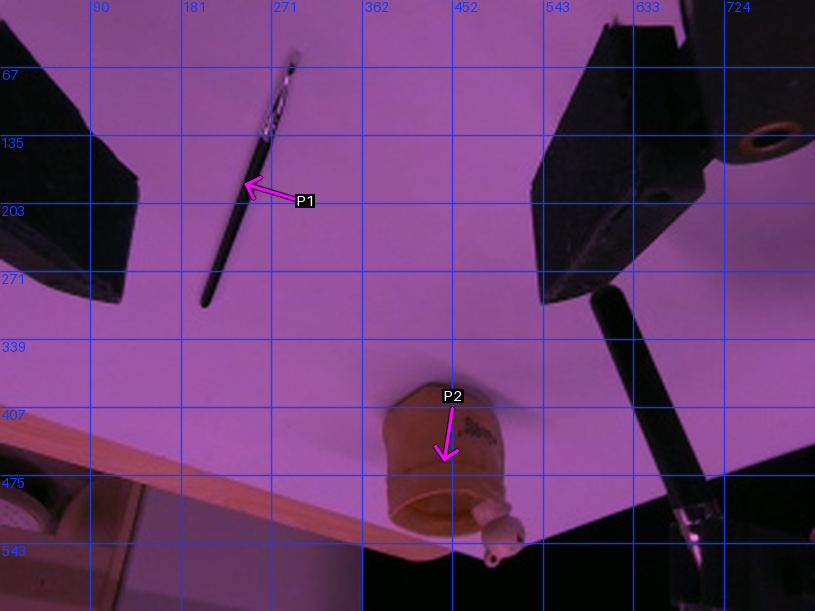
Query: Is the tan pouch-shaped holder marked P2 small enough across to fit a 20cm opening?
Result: yes
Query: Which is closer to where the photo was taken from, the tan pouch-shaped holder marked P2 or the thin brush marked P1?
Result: the thin brush
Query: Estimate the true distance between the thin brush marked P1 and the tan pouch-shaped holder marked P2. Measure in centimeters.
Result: 19.9cm
